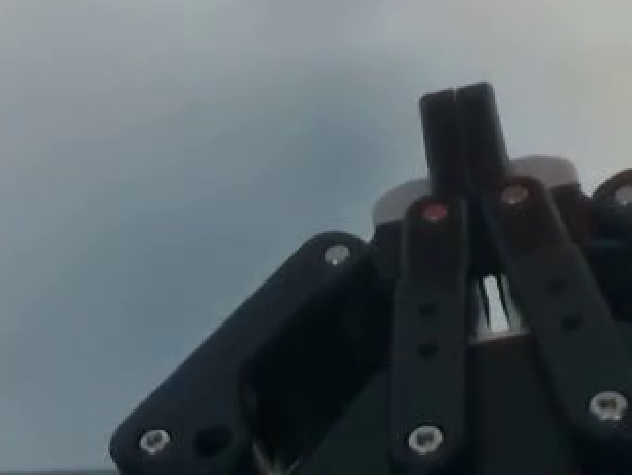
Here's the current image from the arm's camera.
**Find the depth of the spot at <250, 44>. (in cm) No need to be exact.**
31cm.

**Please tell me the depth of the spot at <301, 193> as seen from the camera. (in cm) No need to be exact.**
34cm.

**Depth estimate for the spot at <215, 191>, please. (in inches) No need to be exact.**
13in.

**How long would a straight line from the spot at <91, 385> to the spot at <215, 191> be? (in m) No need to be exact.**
0.08m.

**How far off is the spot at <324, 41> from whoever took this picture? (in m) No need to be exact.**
0.31m.

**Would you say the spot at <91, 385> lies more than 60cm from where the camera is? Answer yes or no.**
No.

